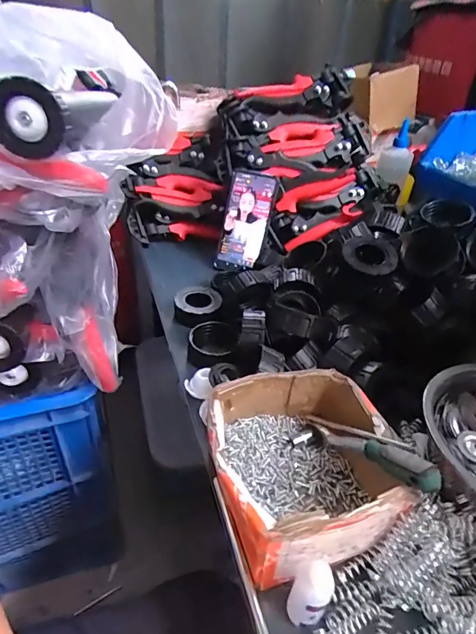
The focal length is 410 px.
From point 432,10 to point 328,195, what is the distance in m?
0.679

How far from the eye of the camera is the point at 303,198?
712 millimetres

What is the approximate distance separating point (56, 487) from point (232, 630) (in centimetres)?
37.8

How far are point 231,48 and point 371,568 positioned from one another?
161.3 cm

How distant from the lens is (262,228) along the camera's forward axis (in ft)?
2.225

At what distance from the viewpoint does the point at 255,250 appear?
0.684 metres

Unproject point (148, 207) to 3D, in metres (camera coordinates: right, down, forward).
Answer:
(-0.161, -0.197, 0.740)

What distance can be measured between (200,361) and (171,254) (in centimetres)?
32.3

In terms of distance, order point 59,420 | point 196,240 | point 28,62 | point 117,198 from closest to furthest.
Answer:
point 28,62, point 59,420, point 117,198, point 196,240

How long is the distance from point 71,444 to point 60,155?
42.1 centimetres

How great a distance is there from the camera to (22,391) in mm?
532

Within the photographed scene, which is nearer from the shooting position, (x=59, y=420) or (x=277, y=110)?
(x=59, y=420)

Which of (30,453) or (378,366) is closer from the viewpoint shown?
(378,366)

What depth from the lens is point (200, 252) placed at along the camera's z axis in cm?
75.0

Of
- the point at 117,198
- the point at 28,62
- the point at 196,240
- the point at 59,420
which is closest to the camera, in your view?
the point at 28,62

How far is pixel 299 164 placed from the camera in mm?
736

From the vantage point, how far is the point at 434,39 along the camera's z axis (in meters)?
1.048

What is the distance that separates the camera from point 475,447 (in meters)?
0.393

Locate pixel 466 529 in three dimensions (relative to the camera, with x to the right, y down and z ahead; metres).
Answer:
(0.181, 0.168, 0.327)

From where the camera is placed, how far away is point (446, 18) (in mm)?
1021

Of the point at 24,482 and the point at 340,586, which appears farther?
the point at 24,482

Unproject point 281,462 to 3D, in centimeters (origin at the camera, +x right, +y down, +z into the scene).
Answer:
(4.2, 14.0, 39.6)

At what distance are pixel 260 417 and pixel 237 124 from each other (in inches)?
21.67
